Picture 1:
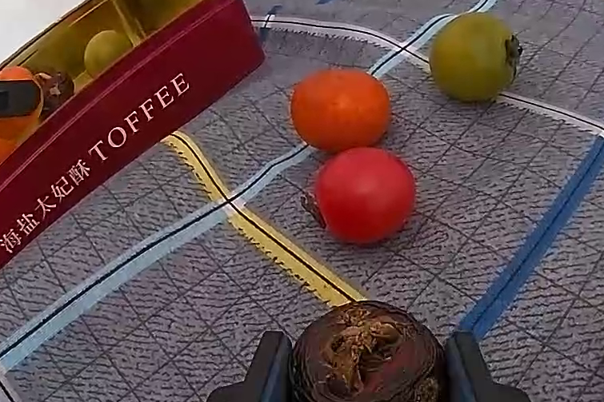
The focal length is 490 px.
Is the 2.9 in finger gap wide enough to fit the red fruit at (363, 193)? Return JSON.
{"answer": true}
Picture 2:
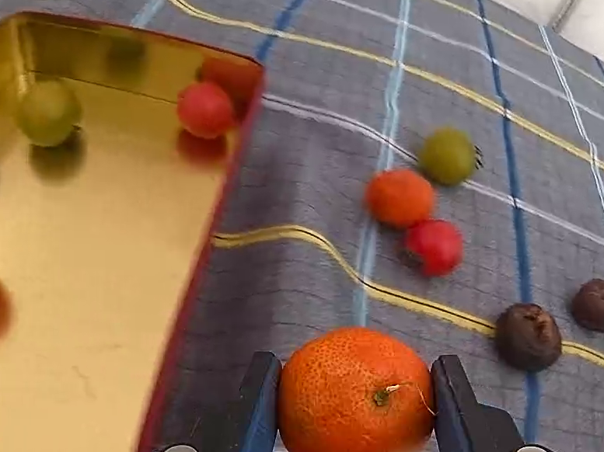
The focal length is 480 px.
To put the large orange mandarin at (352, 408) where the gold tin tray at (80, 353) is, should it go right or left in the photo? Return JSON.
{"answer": "left"}
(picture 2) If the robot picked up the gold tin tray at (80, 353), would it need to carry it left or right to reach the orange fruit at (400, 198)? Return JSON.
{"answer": "right"}
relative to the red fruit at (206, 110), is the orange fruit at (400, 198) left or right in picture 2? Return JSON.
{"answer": "right"}
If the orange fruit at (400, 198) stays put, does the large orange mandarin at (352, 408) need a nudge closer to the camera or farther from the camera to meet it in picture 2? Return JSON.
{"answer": "farther"}
